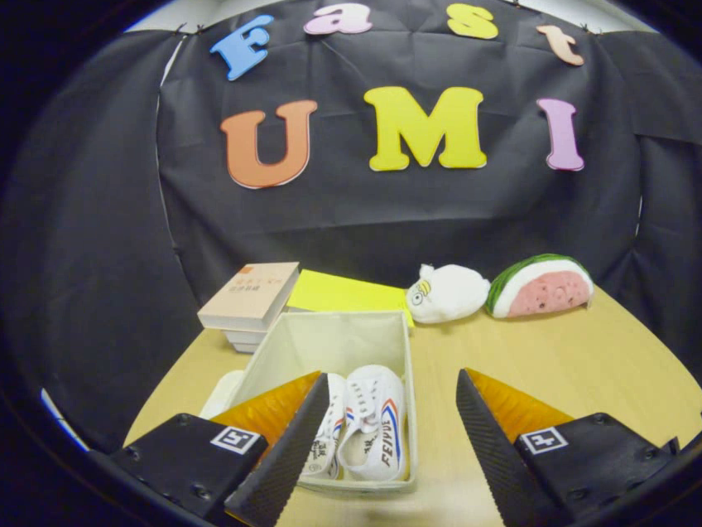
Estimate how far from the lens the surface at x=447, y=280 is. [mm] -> 537
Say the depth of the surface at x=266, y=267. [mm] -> 670
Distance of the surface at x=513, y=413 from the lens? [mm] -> 78
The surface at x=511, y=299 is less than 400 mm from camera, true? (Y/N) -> N.
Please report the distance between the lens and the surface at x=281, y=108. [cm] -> 64.1
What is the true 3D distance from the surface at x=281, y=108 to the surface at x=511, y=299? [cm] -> 84.8
